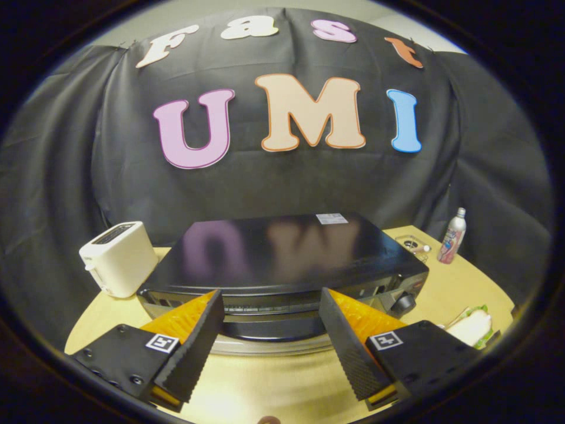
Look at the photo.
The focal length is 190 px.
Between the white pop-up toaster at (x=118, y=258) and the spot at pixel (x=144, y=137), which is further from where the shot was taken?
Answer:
the spot at pixel (x=144, y=137)
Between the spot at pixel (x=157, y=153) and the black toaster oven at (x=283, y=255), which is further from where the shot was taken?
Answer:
the spot at pixel (x=157, y=153)
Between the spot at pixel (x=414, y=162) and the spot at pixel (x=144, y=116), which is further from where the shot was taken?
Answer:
the spot at pixel (x=414, y=162)
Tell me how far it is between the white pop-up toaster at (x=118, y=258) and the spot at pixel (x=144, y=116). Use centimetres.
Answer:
roughly 56.9 centimeters
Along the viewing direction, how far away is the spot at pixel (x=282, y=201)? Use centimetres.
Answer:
roughly 65.3 centimeters
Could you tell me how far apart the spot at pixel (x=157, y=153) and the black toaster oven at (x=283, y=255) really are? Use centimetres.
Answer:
roughly 61.5 centimeters
